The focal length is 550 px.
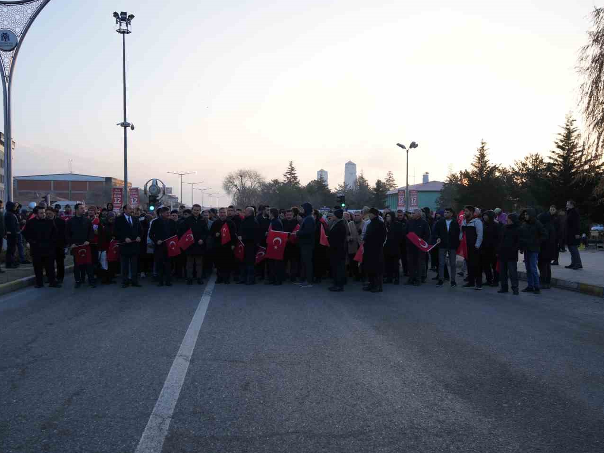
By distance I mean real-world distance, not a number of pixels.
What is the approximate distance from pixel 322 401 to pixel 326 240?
9.50 meters

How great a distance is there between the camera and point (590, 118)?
17562 millimetres

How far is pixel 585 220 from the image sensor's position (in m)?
34.2

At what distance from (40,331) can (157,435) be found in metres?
4.70

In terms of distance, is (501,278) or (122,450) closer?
(122,450)

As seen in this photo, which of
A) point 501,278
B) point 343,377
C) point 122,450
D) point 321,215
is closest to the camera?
point 122,450

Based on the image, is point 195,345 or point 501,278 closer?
point 195,345

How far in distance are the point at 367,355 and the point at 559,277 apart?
34.4 feet

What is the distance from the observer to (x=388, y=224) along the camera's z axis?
14.7 m

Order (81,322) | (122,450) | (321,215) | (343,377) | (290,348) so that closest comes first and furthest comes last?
1. (122,450)
2. (343,377)
3. (290,348)
4. (81,322)
5. (321,215)

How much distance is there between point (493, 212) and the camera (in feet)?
48.3

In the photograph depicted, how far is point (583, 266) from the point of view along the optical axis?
18.7 metres

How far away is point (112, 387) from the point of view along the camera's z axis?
207 inches

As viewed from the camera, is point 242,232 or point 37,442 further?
point 242,232

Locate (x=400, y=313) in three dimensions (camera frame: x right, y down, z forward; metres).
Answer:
(1.75, 1.54, 9.83)

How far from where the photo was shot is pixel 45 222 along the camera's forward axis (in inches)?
504

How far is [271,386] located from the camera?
17.5 ft

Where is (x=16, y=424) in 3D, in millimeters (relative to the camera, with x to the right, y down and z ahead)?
(-2262, 1570, 4330)

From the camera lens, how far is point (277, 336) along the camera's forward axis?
7605 millimetres

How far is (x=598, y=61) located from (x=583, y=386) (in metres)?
15.0

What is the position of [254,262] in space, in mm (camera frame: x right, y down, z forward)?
(-1231, 923, 14253)

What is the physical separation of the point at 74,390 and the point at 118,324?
333cm

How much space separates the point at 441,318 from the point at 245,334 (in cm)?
351
